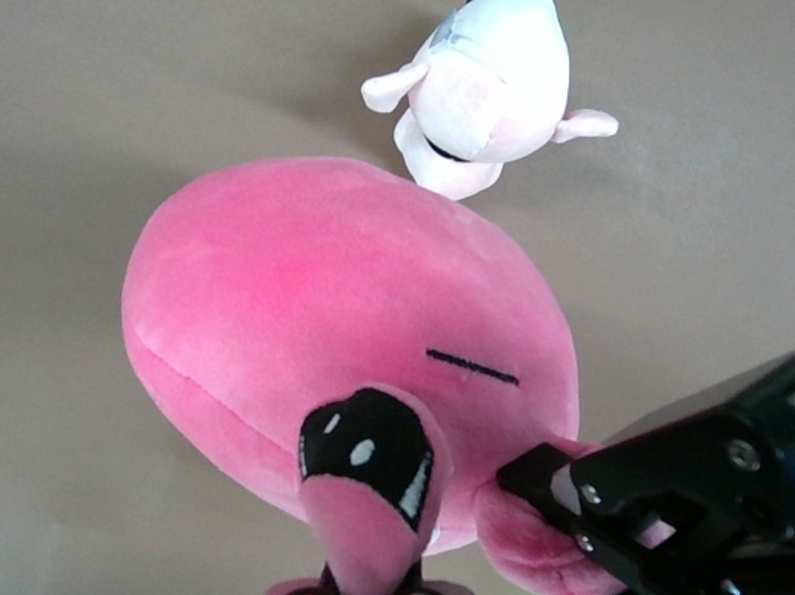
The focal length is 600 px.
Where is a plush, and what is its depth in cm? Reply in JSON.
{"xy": [483, 85], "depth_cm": 35.5}
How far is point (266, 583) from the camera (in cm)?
65.0
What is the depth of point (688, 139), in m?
0.535
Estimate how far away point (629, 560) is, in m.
0.142
